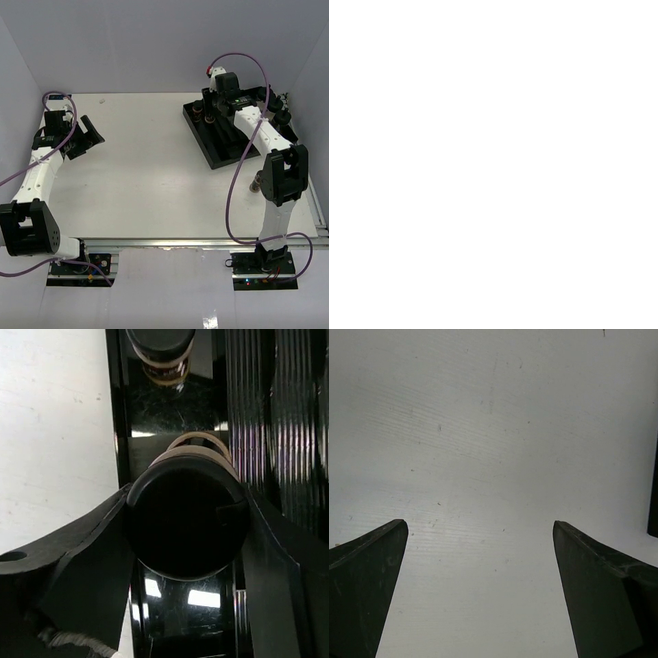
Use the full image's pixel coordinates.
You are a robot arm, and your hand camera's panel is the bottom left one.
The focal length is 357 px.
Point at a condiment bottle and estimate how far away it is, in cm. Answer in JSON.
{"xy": [184, 515], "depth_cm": 11.8}
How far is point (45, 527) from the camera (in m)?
0.302
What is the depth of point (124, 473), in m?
0.289
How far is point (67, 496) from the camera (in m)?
0.304
